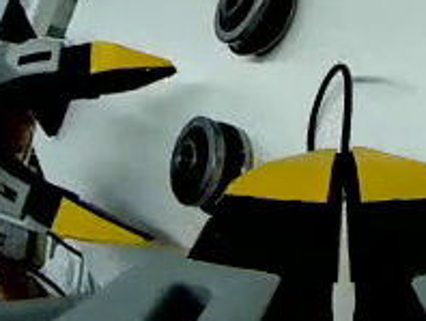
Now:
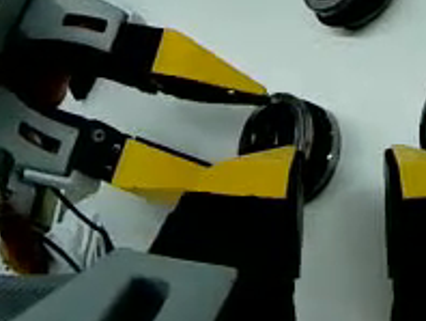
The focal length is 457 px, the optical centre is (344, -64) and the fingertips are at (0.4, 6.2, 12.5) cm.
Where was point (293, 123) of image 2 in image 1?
[207, 144]
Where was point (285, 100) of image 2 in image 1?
[201, 123]
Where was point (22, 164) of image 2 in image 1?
out of view
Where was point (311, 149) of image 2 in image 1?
[223, 167]
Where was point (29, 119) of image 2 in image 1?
out of view
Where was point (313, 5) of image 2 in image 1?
[221, 37]
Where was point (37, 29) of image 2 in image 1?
[0, 77]
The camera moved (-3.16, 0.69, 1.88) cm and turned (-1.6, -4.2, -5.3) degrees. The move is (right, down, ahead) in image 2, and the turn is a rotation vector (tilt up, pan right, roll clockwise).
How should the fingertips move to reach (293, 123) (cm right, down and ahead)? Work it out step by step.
In image 1: (207, 144)
Lens distortion: too large to triangulate
Depth ≈ 15.2 cm
Right of the camera ≈ -1.8 cm
Down from the camera ≈ 6.7 cm
Offset = (right, down, depth) - fingertips = (-1.8, 6.7, 15.2) - (0.4, 6.2, 12.5) = (-2.2, 0.5, 2.7) cm
If I closed now, would that point be between the fingertips? no
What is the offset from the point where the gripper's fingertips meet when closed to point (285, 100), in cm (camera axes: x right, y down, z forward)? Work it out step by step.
In image 1: (201, 123)
Lens distortion: too large to triangulate
Depth ≈ 16.4 cm
Right of the camera ≈ -2.2 cm
Down from the camera ≈ 6.2 cm
Offset = (right, down, depth) - fingertips = (-2.2, 6.2, 16.4) - (0.4, 6.2, 12.5) = (-2.6, 0.0, 3.9) cm
If I closed now, would that point be between the fingertips? no
